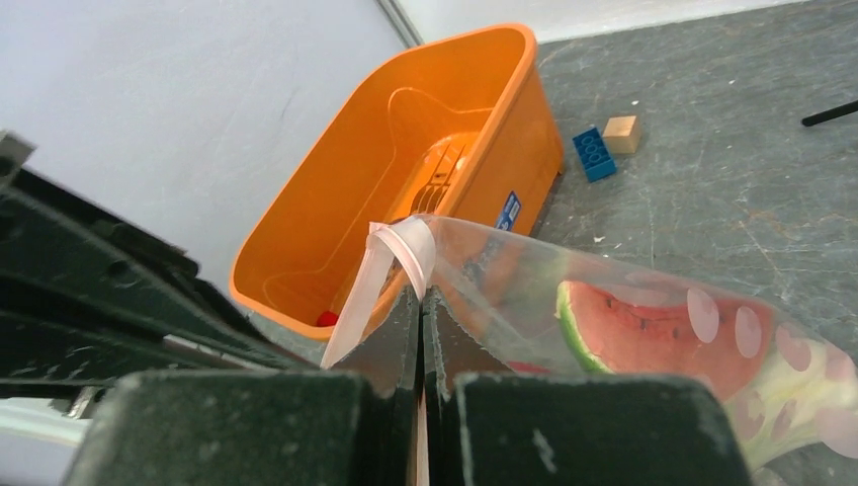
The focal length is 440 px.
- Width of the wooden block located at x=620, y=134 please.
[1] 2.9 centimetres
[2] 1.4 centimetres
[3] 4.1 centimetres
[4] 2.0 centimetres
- 3
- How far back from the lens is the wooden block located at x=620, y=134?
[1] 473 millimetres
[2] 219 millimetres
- 1
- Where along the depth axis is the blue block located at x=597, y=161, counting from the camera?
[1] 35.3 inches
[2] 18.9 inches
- 2
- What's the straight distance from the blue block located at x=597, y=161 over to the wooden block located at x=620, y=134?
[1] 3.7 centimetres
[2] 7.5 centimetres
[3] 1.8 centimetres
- 1
